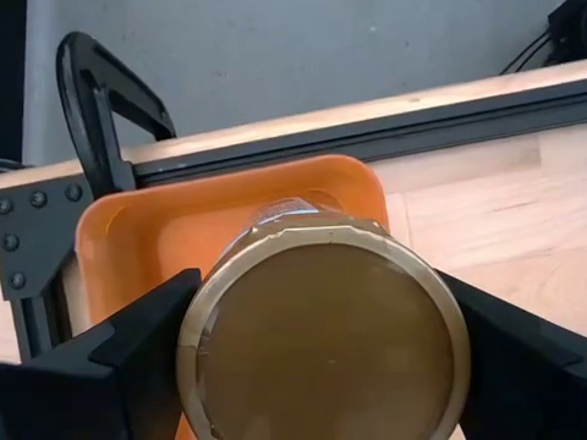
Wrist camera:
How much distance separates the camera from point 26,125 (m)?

1.062 metres.

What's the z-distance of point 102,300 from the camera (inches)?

6.5 inches.

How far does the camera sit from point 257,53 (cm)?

106.9 centimetres.

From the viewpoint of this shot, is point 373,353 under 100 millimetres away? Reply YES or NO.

YES.

